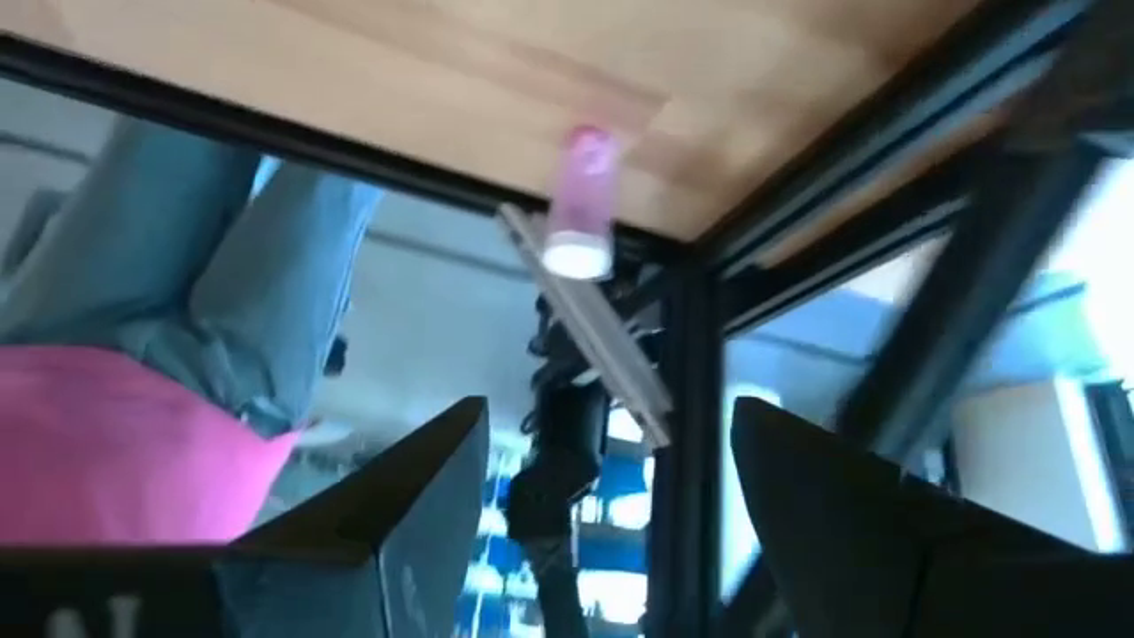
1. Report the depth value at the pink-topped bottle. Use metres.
0.23 meters.
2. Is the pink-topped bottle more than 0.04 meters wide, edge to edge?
No.
